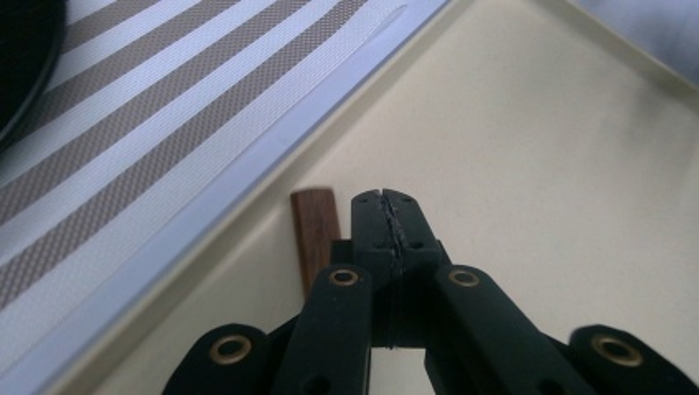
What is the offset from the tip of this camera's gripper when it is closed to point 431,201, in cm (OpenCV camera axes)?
(2.5, -0.6, 4.0)

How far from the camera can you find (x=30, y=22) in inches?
4.90

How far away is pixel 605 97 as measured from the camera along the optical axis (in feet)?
0.68

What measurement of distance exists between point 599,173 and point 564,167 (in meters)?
0.02

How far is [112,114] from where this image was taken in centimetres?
14.0

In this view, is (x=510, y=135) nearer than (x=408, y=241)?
No

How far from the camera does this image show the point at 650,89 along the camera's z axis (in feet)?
0.72

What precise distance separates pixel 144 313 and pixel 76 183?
58 millimetres

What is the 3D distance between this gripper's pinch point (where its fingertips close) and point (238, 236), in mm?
50

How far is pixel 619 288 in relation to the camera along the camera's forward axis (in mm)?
159

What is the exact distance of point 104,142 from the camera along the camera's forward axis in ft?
0.44

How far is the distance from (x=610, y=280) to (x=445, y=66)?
0.422 feet

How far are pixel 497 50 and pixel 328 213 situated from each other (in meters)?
0.14

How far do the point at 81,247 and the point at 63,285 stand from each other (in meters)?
0.01

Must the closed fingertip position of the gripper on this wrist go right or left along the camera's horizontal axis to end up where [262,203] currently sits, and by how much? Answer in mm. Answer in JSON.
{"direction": "left", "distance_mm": 41}

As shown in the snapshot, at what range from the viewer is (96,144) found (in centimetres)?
13.4

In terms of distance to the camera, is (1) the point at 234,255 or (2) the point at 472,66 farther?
(2) the point at 472,66

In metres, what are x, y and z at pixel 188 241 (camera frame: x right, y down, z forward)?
(-0.058, 0.016, 0.128)

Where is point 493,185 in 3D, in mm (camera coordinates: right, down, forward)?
(67, -6, 165)

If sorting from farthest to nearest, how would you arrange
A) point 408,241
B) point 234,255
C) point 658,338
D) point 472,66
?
1. point 472,66
2. point 658,338
3. point 234,255
4. point 408,241

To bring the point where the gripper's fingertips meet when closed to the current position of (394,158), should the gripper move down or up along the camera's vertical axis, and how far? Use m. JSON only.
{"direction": "up", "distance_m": 0.025}

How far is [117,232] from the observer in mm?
124

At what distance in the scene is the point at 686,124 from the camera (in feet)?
0.70

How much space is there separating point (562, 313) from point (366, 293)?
0.12 metres

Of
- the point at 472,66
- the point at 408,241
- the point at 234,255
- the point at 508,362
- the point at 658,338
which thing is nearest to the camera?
the point at 508,362

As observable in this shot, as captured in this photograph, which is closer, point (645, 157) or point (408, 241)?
point (408, 241)

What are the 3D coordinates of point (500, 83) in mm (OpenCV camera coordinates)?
(81, -62, 192)
